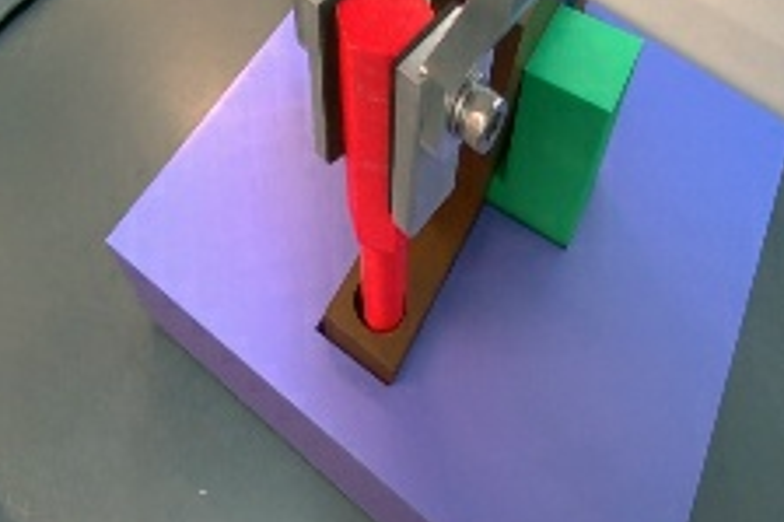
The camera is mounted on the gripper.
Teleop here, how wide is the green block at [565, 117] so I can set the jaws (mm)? 30 millimeters
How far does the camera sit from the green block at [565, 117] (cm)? 18.2 centimeters.
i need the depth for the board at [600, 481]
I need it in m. About 0.179 meters from the camera.
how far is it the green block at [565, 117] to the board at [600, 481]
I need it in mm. That's roughly 91 millimeters.
